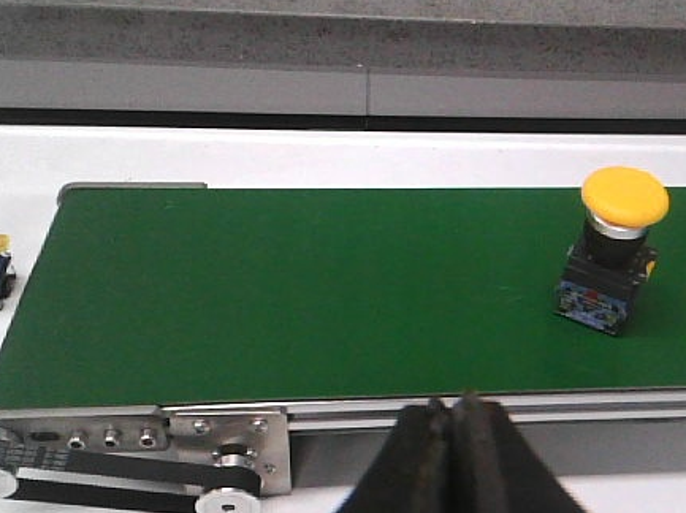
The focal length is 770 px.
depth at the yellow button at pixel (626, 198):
13.2 in.
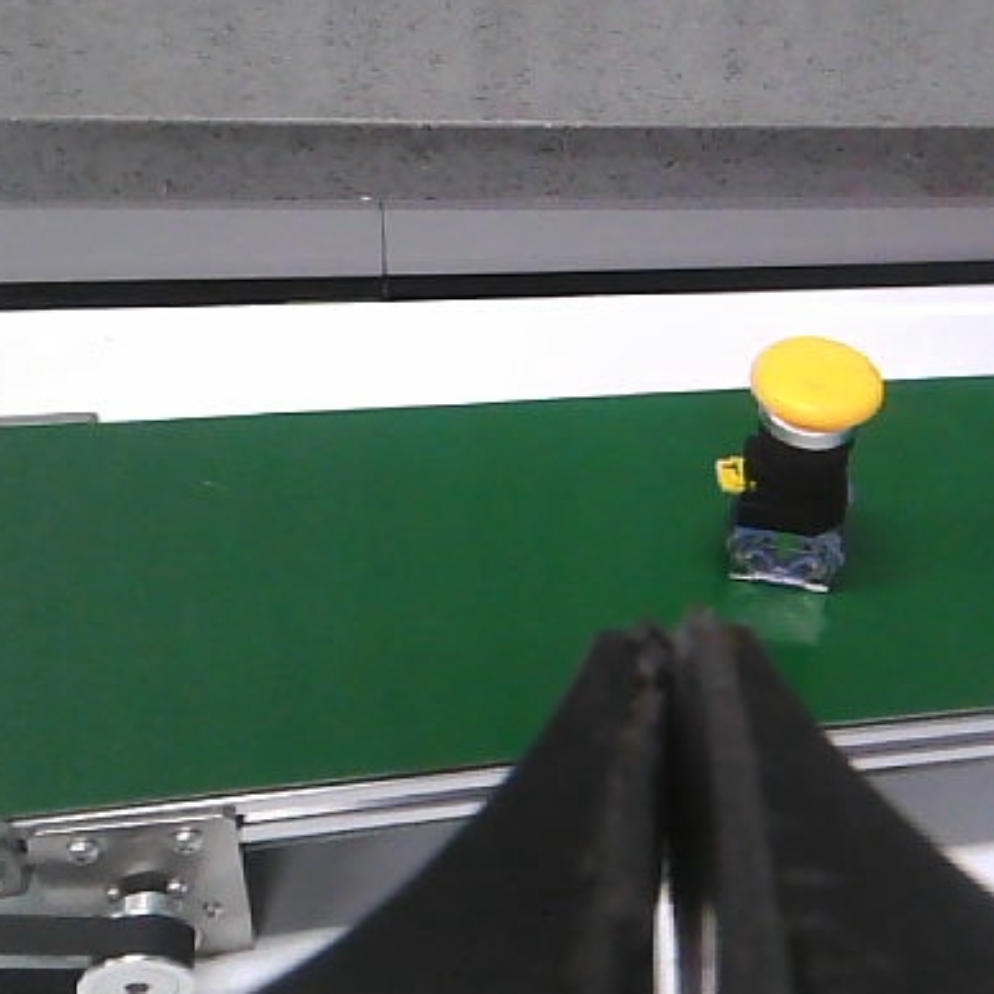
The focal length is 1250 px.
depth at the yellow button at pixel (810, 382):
14.0 in.
